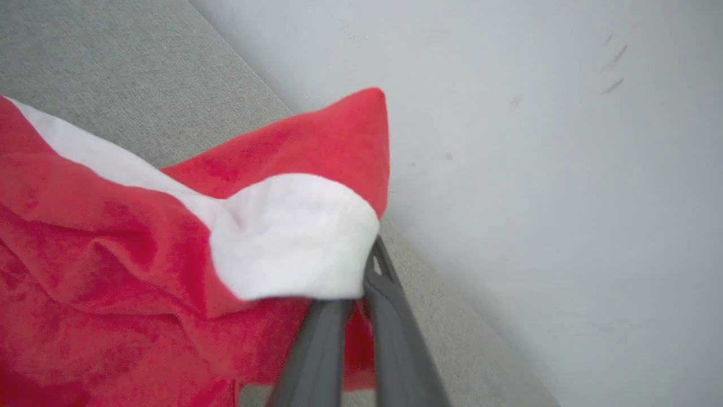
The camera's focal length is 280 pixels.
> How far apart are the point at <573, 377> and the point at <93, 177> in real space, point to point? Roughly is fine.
Around 60 cm
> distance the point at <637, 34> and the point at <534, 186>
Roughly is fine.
Around 14 cm
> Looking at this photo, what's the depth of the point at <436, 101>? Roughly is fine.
Around 28 cm
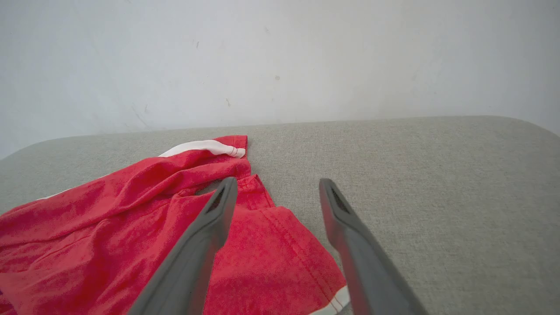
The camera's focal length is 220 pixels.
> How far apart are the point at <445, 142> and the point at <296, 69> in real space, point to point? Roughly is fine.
Around 28 cm
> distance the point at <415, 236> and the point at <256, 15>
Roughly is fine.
Around 40 cm
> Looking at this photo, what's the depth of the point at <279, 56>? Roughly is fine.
Around 41 cm
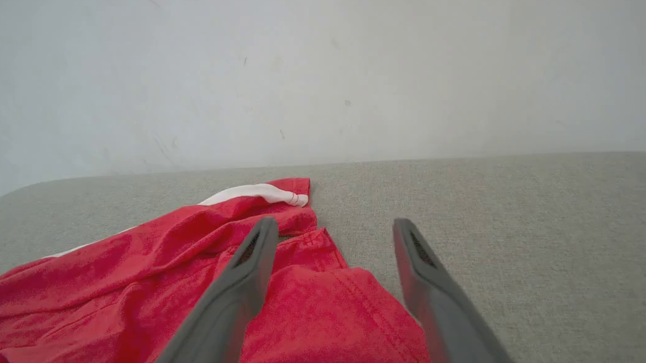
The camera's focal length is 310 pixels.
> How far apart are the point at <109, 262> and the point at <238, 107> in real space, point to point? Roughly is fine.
Around 33 cm
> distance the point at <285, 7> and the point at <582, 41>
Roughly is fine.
Around 38 cm
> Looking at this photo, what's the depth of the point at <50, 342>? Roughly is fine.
Around 19 cm
